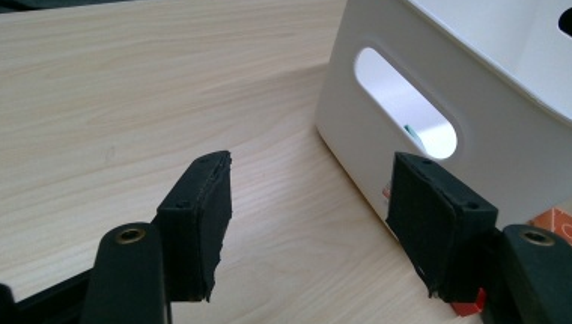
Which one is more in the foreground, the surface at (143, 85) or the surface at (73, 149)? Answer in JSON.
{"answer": "surface at (73, 149)"}
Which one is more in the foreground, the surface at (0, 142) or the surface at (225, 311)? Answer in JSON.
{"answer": "surface at (225, 311)"}
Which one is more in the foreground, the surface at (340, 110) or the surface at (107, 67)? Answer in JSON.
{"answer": "surface at (340, 110)"}
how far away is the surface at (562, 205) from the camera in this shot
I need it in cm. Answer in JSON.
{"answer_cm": 29.9}
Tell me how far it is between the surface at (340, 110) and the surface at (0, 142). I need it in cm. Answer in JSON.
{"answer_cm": 25.5}
